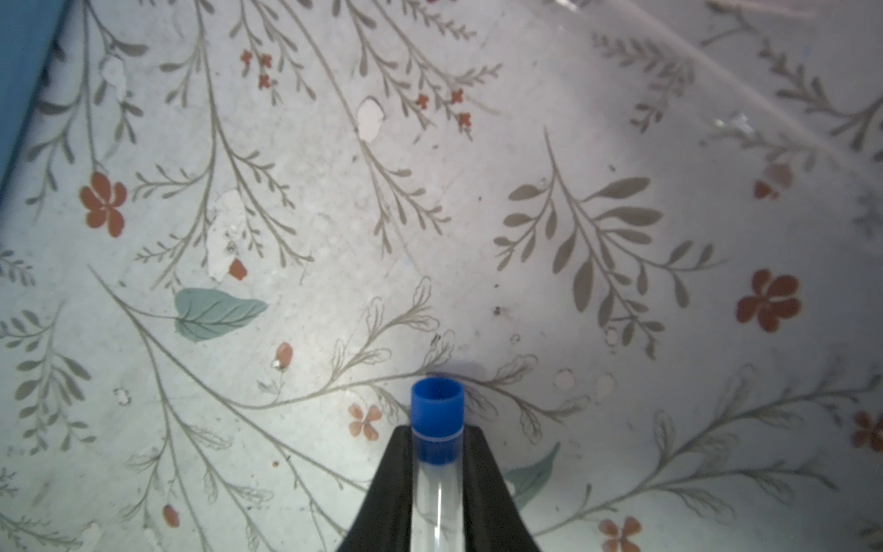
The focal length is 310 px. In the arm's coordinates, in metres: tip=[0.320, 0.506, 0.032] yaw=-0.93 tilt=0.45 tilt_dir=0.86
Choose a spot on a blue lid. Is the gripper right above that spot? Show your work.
Blue lid: at (437, 393)
Where the gripper would land: (435, 444)
Error right in the image ≈ 0.001 m
Error up in the image ≈ 0.017 m
Image right, in the arm's axes = (cos(yaw), sin(yaw)) = (cos(-0.93), sin(-0.93)) = (0.598, -0.802)
Image up, in the arm's axes = (-sin(yaw), cos(yaw)) = (0.802, 0.598)
Move = error right × image right + error up × image up = 0.001 × (0.598, -0.802) + 0.017 × (0.802, 0.598) = (0.014, 0.009) m
New position = tip + move = (0.320, 0.506) + (0.014, 0.009) = (0.334, 0.515) m
Length of the move = √(0.014² + 0.009²) = 0.017 m
Lined up (within 0.02 m)? 0.017 < 0.02, so yes
